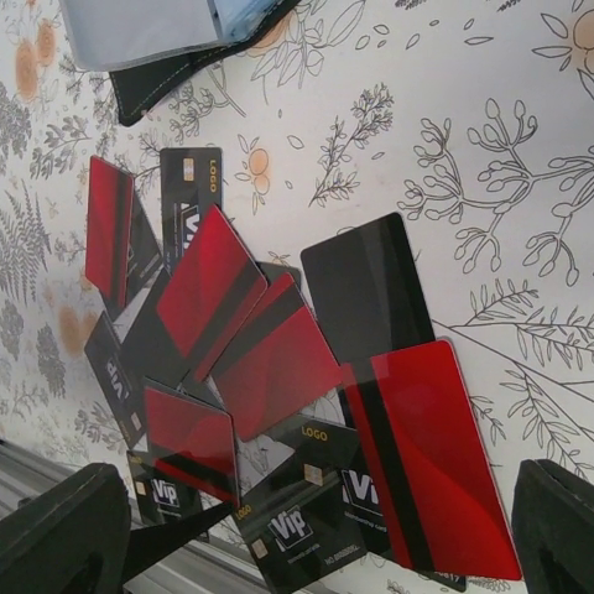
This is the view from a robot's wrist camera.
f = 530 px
(1) Reading the picture like a line of English text, which of the plain black card near (361, 277) or the black VIP card near (121, 392) would you reach last?
A) the plain black card
B) the black VIP card
Solution: A)
(2) If rows were numbered upward starting from the bottom edge, which of the plain black card near (361, 277) or the black VIP card near (121, 392) would be in a higher-numbered row?
A) the plain black card
B) the black VIP card
Solution: A)
(3) If you extend the line from the plain black card near (361, 277) through the black VIP card near (121, 392) beyond the black VIP card near (121, 392), does it keep heading left or right horizontally?
A) right
B) left
Solution: B)
